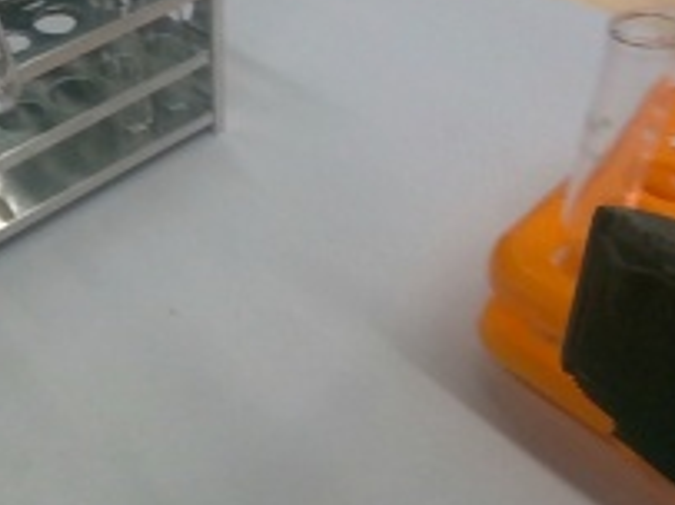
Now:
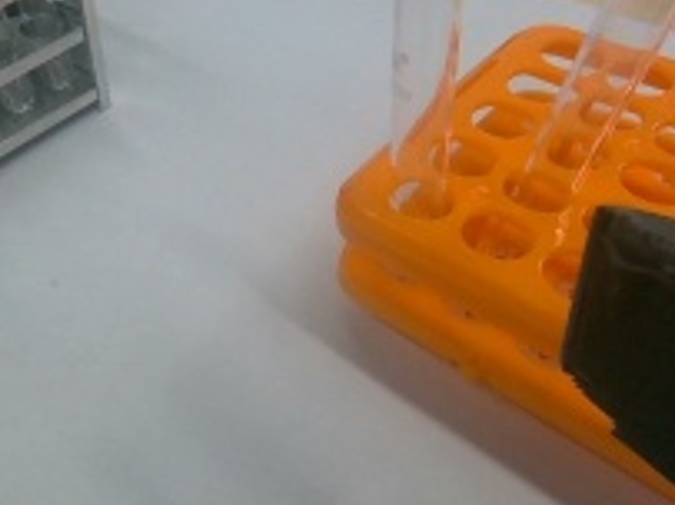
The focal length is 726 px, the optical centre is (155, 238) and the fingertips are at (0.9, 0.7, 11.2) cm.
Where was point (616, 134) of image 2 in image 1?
out of view
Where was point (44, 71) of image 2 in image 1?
[165, 92]
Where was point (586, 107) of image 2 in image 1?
out of view
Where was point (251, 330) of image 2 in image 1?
[372, 376]
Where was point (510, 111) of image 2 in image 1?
[673, 172]
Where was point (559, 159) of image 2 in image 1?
out of view
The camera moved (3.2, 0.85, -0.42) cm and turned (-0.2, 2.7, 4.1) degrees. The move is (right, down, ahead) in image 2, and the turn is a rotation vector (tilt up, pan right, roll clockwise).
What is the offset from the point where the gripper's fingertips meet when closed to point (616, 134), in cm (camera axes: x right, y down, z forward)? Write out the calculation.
In image 1: out of view, so can't triangulate
Depth by eye ≈ 21.2 cm
Right of the camera ≈ 13.6 cm
Down from the camera ≈ -3.1 cm
From the fingertips = (right, down, depth) - fingertips = (13.6, -3.1, 21.2) - (0.9, 0.7, 11.2) = (12.7, -3.8, 10.0) cm
Is that point where the fingertips would close? no
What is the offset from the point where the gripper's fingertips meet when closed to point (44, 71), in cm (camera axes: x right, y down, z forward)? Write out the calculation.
In image 1: (165, 92)
Lens distortion: small
Corrected for the turn = (165, 92) rotated by (0.2, -2.7, -4.1) degrees = (120, 90)
Shift in x = 120 - 44 = 76 px
Pixels from centre = 120 - 155 = -35 px
Depth = (focal length * move right - pixels from centre * move ahead) / shift = (726 * 3.2 - (-35) * (-0.42)) / 76 = (2323.2 - 14.7) / 76 = 2308.5 / 76 = 30.4 cm
Right of the camera = (x - centre x) * depth / focal length = (44 - 155) * 30.4 / 726 = -4.6 cm
Down from the camera = (y - centre y) * depth / focal length = (71 - 238) * 30.4 / 726 = -7.0 cm
From the fingertips = (right, down, depth) - fingertips = (-4.6, -7.0, 30.4) - (0.9, 0.7, 11.2) = (-5.5, -7.7, 19.2) cm
Is that point where the fingertips would close? no
